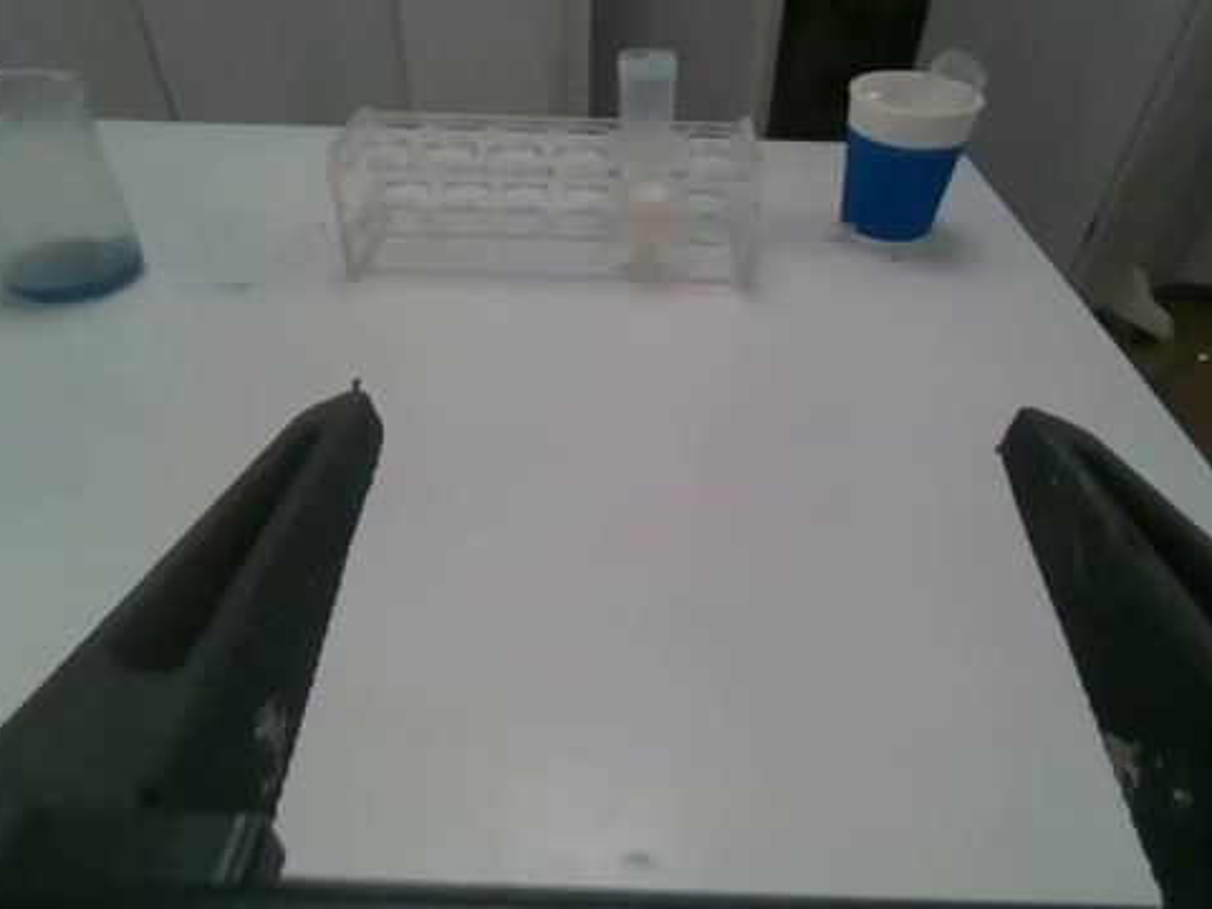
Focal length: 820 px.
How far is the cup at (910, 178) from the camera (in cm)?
50.4
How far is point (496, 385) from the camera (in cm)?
40.5
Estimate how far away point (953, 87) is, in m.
0.498
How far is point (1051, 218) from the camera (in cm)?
157.6
